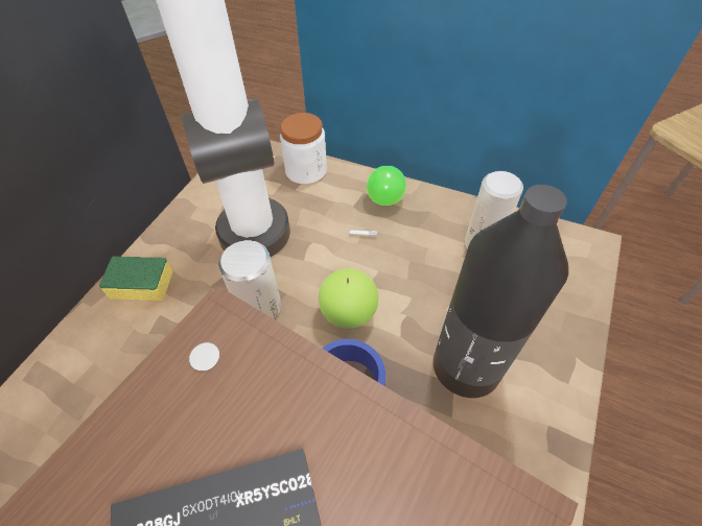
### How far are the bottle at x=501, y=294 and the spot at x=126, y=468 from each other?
About 12.7 inches

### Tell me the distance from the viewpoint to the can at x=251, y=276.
About 21.6 inches

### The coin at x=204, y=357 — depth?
About 13.8 inches

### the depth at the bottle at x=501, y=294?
About 15.7 inches

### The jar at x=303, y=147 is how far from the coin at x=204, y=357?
About 19.0 inches

